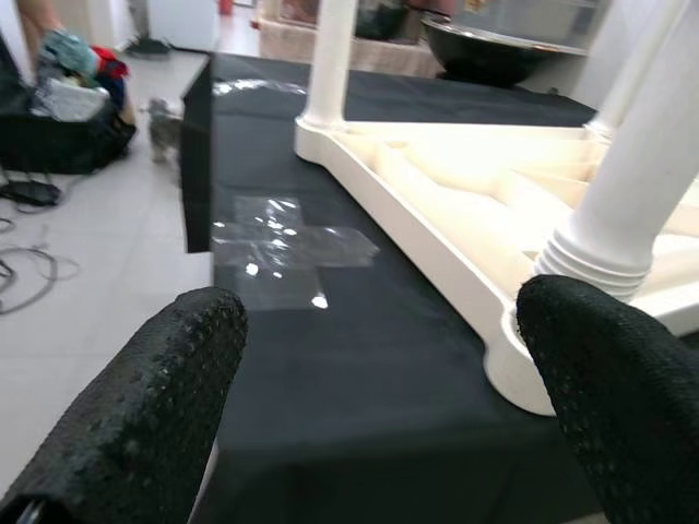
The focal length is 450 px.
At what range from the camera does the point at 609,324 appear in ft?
0.247

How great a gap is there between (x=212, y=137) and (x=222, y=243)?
23.8 cm

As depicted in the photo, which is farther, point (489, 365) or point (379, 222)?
point (379, 222)

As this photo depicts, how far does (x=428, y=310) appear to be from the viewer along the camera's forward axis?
0.994 ft

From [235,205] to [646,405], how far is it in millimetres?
357

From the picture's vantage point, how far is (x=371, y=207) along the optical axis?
1.318ft

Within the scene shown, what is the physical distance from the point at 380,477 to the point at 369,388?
0.151 ft

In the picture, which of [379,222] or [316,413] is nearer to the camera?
[316,413]

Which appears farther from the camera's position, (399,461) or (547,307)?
(399,461)

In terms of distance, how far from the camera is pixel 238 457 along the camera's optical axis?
19.6 cm

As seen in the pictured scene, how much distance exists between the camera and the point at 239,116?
1.905ft

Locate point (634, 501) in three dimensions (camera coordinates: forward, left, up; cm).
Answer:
(6.6, -4.2, -3.6)

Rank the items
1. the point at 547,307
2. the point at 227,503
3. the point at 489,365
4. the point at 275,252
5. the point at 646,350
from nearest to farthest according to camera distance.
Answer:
the point at 646,350, the point at 547,307, the point at 227,503, the point at 489,365, the point at 275,252

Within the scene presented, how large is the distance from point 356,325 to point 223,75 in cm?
60.4

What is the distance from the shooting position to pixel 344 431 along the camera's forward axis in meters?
0.214

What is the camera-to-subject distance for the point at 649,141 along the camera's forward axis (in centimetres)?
20.2

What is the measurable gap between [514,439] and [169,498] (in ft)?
0.681

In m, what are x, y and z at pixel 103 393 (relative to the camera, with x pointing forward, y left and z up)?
(0.060, 0.034, -0.018)

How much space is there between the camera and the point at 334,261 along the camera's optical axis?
33.6 cm

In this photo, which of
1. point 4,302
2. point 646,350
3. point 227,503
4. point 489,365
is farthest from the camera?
point 4,302

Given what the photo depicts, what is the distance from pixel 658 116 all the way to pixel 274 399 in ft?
0.737

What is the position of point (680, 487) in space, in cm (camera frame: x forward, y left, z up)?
(5.8, -4.4, -3.0)

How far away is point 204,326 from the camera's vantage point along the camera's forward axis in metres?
0.080
